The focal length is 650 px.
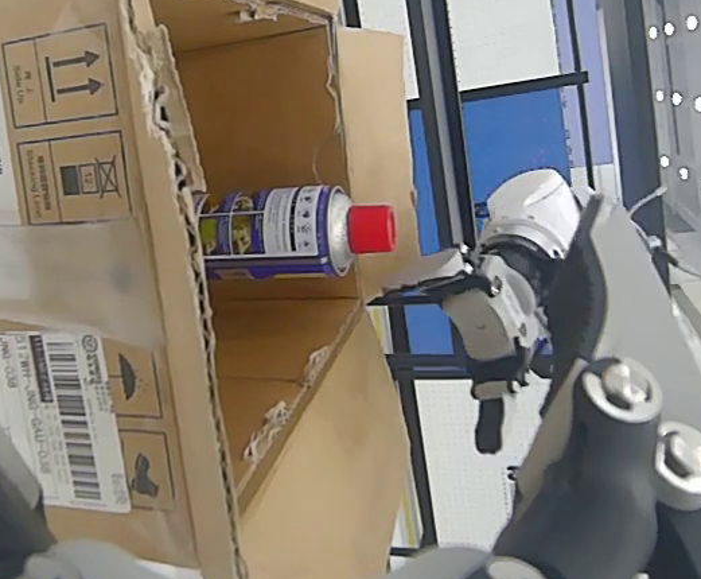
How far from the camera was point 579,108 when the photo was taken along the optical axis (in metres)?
3.033

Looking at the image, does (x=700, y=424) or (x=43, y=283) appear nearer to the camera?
(x=700, y=424)

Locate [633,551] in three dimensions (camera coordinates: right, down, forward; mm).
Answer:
(30, 27, 76)

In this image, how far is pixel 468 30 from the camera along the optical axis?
304.3cm

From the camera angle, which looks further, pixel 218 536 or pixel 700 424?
pixel 218 536

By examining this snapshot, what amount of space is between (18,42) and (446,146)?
1098 mm

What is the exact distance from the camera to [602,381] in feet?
0.284

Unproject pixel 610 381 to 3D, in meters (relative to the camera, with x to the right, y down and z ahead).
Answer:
(0.032, 0.011, 0.087)

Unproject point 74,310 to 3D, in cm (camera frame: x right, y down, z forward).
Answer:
(-10.3, 0.9, 23.5)

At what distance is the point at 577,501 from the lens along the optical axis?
3.03 inches

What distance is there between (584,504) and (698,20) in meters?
6.990

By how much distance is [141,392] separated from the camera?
24.3 cm

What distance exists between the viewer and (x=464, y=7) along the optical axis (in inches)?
118.58

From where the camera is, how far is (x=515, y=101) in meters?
3.090

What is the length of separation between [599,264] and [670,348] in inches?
0.72

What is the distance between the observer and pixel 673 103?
6.032 m

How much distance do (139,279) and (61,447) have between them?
0.091 metres

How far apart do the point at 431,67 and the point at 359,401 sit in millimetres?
847

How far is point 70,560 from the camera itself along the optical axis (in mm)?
63

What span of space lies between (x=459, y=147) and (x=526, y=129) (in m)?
1.874
